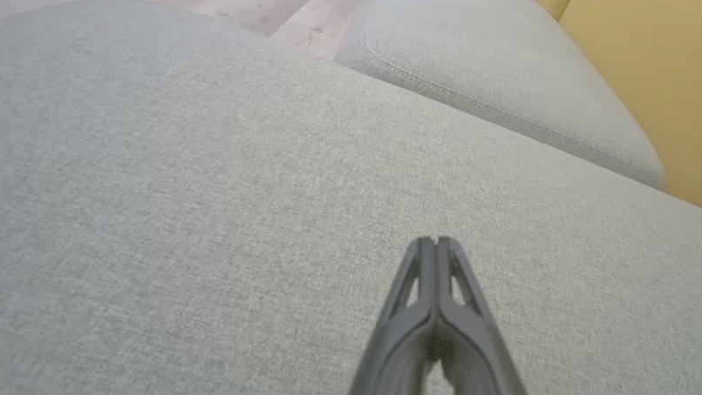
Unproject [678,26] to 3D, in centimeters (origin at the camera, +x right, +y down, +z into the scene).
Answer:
(66.9, -35.7, 78.2)

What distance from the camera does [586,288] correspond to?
0.251 meters

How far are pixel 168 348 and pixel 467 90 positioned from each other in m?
0.519

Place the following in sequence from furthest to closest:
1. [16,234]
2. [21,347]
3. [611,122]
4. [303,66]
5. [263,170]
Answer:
[611,122] → [303,66] → [263,170] → [16,234] → [21,347]

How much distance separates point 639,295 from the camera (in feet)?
0.847

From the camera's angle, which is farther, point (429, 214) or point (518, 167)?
point (518, 167)

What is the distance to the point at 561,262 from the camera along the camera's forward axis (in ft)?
0.872

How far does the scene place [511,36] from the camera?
76.6 centimetres

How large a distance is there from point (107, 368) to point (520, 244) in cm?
22.4

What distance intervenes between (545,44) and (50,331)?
2.979 ft

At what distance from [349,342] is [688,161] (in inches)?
29.16

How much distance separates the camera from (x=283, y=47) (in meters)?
0.449

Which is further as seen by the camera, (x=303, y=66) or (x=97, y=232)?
(x=303, y=66)

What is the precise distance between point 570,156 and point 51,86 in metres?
0.432

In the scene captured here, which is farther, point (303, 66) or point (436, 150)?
point (303, 66)

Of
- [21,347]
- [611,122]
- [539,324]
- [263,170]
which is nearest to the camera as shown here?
[21,347]

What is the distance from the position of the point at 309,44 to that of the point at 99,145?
4.173 ft

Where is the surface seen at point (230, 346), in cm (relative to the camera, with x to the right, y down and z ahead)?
(-4.7, 6.0, 18.1)

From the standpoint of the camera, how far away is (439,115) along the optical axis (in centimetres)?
41.2

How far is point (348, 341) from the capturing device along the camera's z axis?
19.2 cm

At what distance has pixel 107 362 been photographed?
16.9 centimetres

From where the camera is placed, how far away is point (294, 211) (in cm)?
24.4

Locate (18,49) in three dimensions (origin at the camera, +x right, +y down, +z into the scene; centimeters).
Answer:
(-21.1, -9.5, 31.3)
